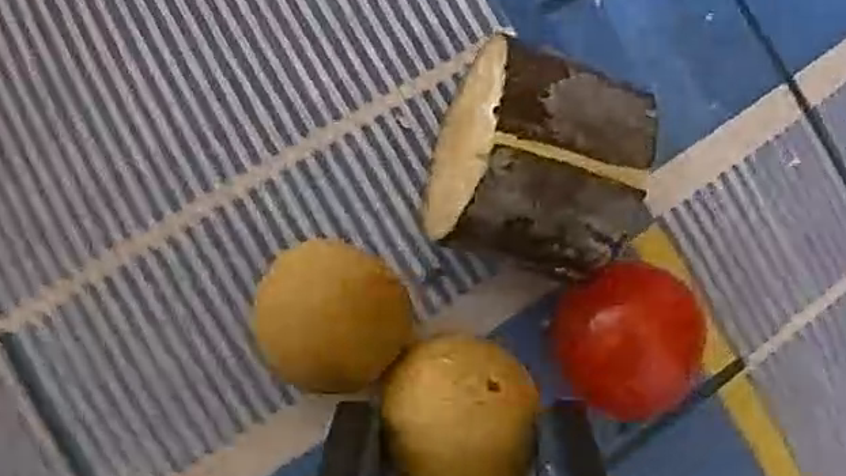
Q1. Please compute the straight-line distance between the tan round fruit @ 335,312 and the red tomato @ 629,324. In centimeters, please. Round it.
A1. Approx. 5 centimeters

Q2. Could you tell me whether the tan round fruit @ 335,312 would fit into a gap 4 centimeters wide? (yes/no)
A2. Yes

